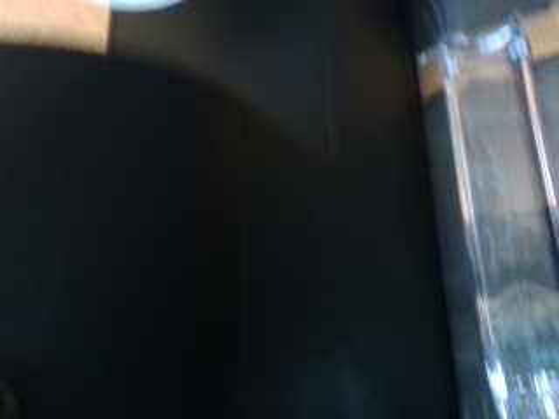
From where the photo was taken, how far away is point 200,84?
0.119 metres

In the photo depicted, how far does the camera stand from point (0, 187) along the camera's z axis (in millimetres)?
86

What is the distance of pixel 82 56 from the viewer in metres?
0.100

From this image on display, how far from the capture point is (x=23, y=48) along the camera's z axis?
0.316 ft

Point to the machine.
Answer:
(227,245)
